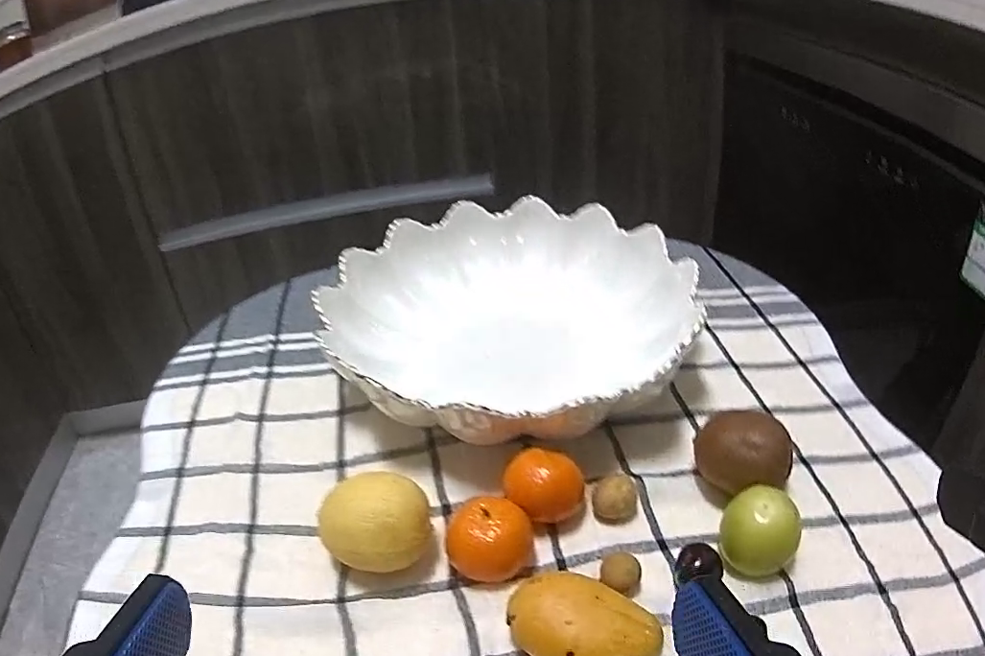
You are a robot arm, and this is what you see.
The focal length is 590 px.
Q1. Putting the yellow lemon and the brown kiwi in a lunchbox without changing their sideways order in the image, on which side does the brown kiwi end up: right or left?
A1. Right.

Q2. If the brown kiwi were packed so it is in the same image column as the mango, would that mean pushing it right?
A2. No.

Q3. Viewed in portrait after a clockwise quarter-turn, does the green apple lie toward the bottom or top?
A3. Bottom.

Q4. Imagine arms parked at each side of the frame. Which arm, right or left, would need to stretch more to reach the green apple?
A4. Left.

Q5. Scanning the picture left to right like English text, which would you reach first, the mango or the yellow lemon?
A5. The yellow lemon.

